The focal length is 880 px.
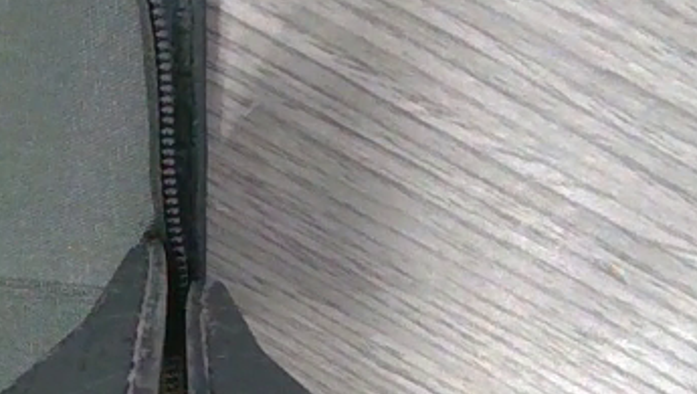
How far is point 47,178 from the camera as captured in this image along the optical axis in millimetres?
144

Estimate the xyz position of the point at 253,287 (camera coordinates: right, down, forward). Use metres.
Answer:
(-0.017, 0.016, 0.153)

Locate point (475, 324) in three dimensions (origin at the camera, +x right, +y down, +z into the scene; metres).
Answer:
(0.021, 0.022, 0.154)

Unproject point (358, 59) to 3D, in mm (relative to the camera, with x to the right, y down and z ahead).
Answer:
(1, -22, 145)

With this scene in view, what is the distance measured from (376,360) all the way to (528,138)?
0.046 metres

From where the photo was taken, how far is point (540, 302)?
0.153 metres

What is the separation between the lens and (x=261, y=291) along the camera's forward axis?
153 millimetres

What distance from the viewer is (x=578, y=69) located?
145mm

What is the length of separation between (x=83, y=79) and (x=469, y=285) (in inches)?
2.89

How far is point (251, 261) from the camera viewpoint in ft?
0.499

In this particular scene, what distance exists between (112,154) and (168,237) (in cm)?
1.7

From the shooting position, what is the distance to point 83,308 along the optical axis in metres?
0.149

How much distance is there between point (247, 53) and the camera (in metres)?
0.145

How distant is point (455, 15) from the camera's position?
0.144 metres

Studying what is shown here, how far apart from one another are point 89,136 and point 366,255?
51mm

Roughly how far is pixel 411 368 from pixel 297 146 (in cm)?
4.4

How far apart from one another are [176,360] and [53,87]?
51 mm

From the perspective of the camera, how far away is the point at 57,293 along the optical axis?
0.487 feet
